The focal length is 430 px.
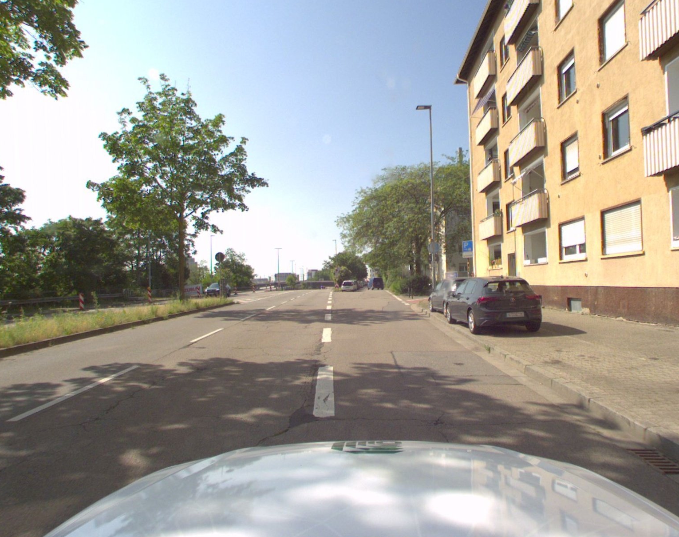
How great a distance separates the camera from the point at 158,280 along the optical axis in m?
58.6

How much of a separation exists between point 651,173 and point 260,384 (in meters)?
10.1

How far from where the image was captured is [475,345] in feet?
32.1

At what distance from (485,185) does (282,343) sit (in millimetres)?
17219

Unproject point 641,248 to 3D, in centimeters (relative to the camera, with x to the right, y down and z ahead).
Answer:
(787, -52, 1079)

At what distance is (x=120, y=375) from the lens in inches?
289

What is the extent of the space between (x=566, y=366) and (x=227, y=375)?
5468mm

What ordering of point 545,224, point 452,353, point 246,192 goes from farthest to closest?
point 246,192 → point 545,224 → point 452,353

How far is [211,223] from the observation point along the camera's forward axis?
23.4 m

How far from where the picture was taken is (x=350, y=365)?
25.0 ft

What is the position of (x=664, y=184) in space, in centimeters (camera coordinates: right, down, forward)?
(769, -194, 981)

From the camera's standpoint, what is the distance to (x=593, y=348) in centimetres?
789

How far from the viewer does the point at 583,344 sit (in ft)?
27.3

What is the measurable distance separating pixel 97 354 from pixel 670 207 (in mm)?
13247

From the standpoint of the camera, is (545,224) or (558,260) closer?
(558,260)

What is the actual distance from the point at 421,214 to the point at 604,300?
23.3 metres

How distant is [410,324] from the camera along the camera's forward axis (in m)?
14.4

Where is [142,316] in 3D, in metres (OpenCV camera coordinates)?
(-7.31, 1.78, 16.47)

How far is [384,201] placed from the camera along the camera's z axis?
40060 millimetres

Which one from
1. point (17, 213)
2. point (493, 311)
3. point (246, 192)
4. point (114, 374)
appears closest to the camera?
point (114, 374)

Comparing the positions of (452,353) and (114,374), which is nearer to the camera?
(114,374)

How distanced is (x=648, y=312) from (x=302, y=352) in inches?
344

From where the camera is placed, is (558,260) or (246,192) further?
(246,192)
